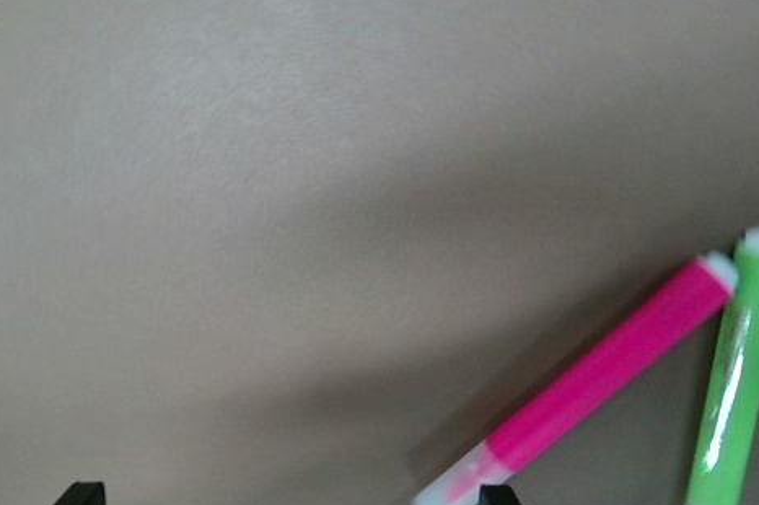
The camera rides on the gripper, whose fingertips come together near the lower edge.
What lateral correction lines the TCP up with the pink marker at pixel column 699, row 289? (in inches) Answer in JSON. Count right as positive.

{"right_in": 4.8}

Looking at the gripper, is the lime-green marker at pixel column 740, row 362 off to its left or its right? Answer in JSON.

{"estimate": "right"}

Along the approach vector, what's the offset from the TCP to the pink marker at pixel column 699, row 289? (in inches) Answer in JSON.

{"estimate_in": 1.3}

